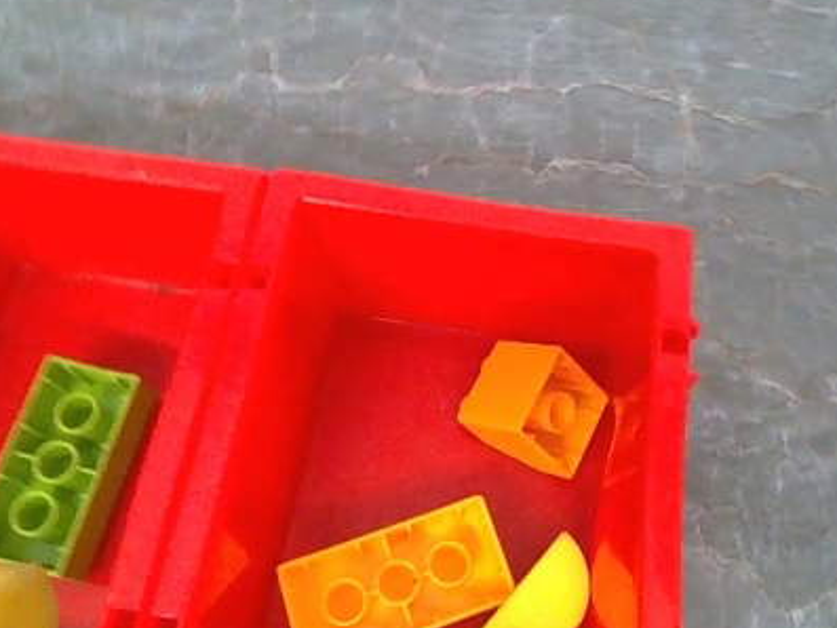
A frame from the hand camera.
The side offset from the fingertips to the green brick at (64, 464) works out to 13 cm to the left.
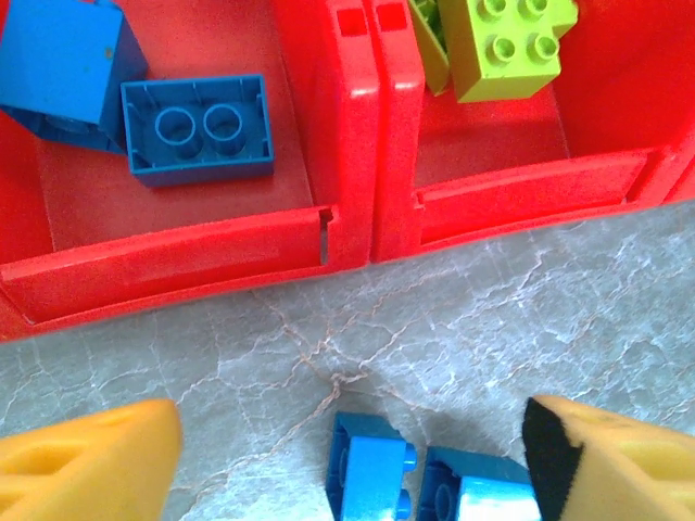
The side offset from the fingertips to the blue studded plastic brick at (193, 130) works out to 5 cm to the left.
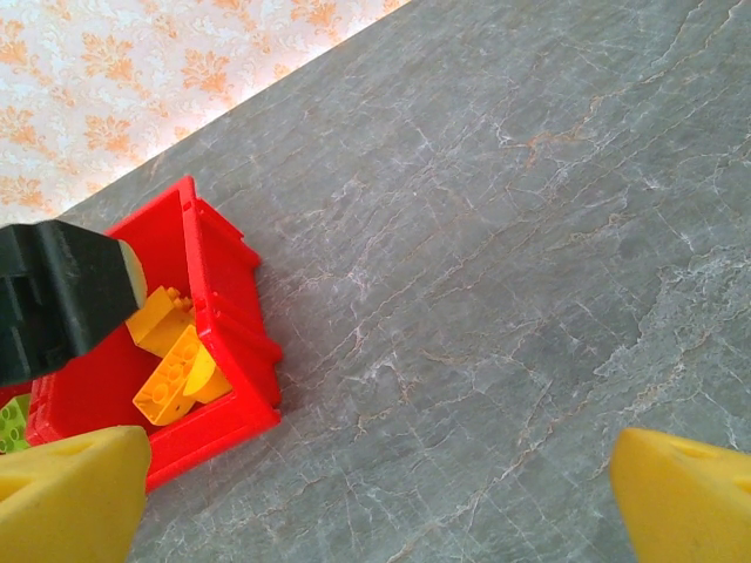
The side offset from the fingertips to the green lego at (14, 415) works out to 25 cm to the left.
